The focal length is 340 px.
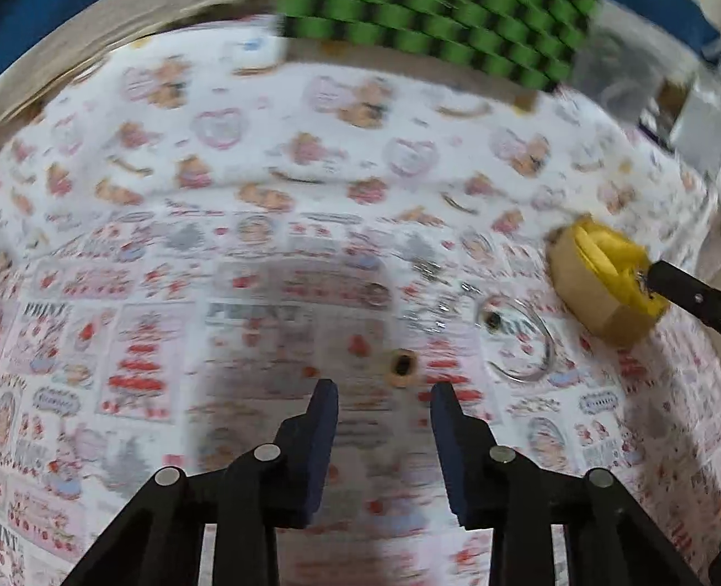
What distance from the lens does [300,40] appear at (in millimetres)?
155

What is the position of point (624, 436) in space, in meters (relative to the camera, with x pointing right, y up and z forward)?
(0.180, -0.099, 0.165)

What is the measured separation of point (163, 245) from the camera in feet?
0.706

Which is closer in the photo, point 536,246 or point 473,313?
point 473,313

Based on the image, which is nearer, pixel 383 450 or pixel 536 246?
pixel 383 450

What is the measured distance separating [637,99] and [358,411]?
13.33 inches

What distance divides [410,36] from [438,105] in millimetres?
59

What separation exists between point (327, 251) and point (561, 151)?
0.655 feet

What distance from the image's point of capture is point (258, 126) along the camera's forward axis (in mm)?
194

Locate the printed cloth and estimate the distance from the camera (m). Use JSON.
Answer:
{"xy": [135, 265], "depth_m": 0.200}

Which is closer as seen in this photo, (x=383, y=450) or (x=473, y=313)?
(x=383, y=450)

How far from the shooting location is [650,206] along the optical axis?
0.813 ft

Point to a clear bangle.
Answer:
(518,339)

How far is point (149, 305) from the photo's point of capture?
0.179 meters

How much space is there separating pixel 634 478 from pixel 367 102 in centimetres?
30.3

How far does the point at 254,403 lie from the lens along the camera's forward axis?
0.504 feet

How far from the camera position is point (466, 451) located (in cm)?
7.5

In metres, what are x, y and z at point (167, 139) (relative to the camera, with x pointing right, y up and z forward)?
(-0.135, 0.106, 0.189)

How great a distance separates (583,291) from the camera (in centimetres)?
22.6
